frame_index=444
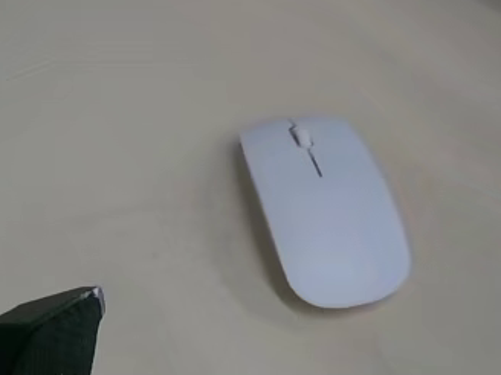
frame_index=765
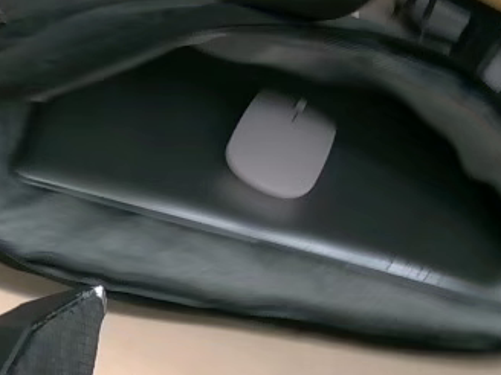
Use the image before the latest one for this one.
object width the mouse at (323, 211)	57 mm.
